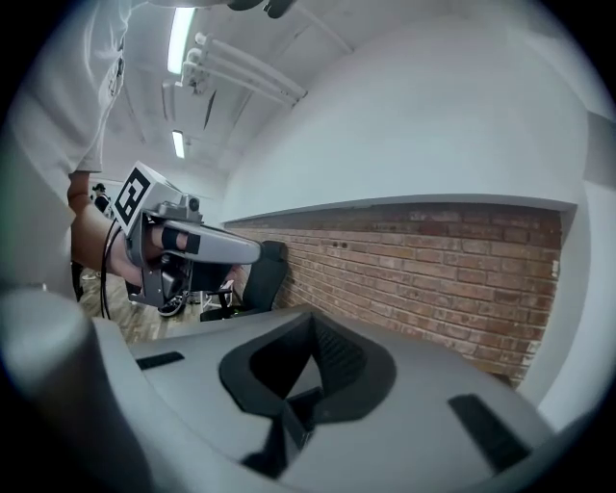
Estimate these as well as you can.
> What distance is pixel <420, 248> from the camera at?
Roughly 55.3 cm.
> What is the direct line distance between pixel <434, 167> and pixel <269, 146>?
Roughly 193.1 cm.
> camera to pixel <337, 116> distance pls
Roughly 82.0 cm.
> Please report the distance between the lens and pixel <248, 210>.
Roughly 190.8 cm.
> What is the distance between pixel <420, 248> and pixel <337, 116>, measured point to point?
Roughly 99.8 cm.
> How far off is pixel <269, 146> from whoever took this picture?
Roughly 170.7 cm.
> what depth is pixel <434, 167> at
Roughly 41.3 cm.
